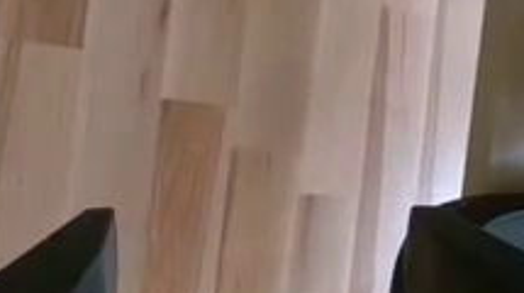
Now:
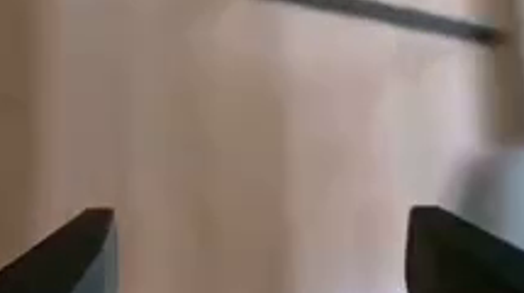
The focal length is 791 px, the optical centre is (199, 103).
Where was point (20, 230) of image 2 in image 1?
out of view
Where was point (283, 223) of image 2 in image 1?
[306, 10]
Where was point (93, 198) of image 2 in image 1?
out of view
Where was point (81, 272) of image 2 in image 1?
on the gripper
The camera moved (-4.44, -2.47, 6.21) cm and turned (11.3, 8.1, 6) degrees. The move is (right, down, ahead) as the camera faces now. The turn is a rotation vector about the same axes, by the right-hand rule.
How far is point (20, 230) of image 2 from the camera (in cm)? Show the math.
In image 1: out of view, so can't triangulate
Depth ≈ 30.1 cm
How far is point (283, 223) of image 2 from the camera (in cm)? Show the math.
In image 1: (306, 10)
Lens distortion: small
Without the rotation = (306, 10) rotated by (-11.3, -8.1, -6) degrees = (191, 162)
Disparity in x = 191 - 283 = -92 px
Pixels from centre = 191 - 199 = -8 px
Depth = (focal length · move right - pixels from centre · move ahead) / disparity = (791 · (-4.44) - (-8) · 6.21) / (-92) = (-3512.04 - (-49.68)) / (-92) = -3462.36 / (-92) = 37.6 cm
